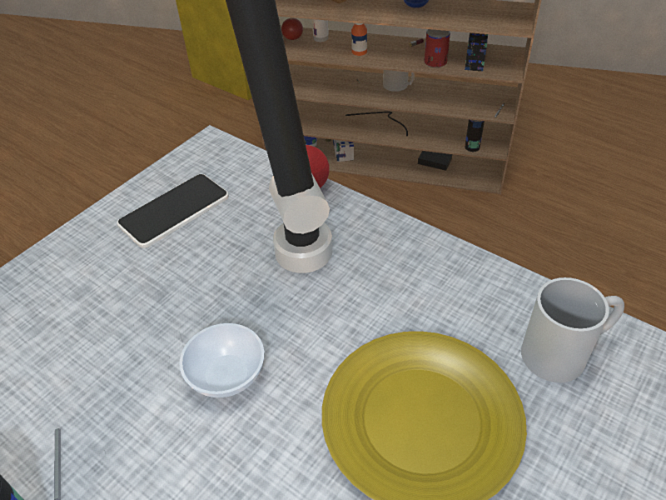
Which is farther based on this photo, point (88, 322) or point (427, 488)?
point (88, 322)

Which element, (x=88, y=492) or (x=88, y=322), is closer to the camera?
(x=88, y=492)

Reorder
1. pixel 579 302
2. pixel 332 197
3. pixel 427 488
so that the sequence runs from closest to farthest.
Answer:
pixel 427 488, pixel 579 302, pixel 332 197

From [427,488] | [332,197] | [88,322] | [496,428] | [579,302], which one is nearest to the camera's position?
[427,488]

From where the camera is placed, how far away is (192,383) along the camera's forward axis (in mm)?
654

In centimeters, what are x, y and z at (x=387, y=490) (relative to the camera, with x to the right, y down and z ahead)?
(5.1, 22.3, 57.9)

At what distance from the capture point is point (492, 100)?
2.133 m

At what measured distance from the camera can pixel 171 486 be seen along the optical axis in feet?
1.975

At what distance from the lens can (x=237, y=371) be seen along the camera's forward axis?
0.686 m

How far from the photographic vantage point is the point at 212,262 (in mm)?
807

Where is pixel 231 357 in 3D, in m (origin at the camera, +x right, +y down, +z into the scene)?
(-0.114, 0.120, 0.699)

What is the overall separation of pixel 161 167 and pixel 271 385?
43.2cm

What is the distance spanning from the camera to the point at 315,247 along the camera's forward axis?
2.531ft

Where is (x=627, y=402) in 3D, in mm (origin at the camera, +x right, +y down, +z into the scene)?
(305, 158, 648)

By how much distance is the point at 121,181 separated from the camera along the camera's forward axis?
7.813ft

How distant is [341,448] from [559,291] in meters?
0.279

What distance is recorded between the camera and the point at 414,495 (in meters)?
0.576

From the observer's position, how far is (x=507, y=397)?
25.27 inches

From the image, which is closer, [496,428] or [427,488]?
[427,488]

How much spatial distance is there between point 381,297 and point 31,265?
458 millimetres

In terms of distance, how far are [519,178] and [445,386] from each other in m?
1.792

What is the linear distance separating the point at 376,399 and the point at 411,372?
0.051m

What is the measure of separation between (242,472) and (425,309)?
0.917 feet
